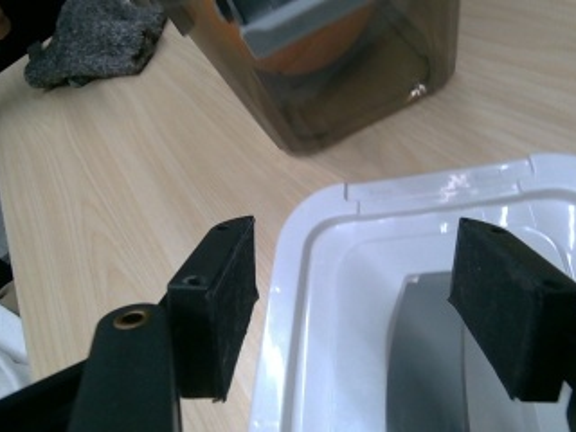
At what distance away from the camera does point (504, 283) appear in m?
0.076

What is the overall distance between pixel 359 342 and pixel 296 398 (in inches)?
1.45

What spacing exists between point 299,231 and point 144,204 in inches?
5.40

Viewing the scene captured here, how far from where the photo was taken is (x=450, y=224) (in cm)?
19.0

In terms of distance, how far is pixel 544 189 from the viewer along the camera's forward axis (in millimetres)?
178

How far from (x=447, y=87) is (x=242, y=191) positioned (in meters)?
0.146

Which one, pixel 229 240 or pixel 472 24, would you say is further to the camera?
pixel 472 24

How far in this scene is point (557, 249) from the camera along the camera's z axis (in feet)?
0.538

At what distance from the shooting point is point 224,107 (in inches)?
12.43

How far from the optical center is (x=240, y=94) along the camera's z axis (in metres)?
0.215

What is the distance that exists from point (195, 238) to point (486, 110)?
0.628 feet

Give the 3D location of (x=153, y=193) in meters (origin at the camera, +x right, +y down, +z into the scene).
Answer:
(-0.097, -0.016, 0.292)

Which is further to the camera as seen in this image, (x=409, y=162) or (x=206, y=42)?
(x=409, y=162)

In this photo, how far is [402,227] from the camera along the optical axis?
0.199m

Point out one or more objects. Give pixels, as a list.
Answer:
- handle [425,359]

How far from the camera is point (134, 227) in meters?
0.281

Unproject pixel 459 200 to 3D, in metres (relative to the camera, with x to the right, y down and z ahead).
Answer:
(0.088, -0.008, 0.194)

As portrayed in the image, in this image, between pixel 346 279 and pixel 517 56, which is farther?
pixel 517 56
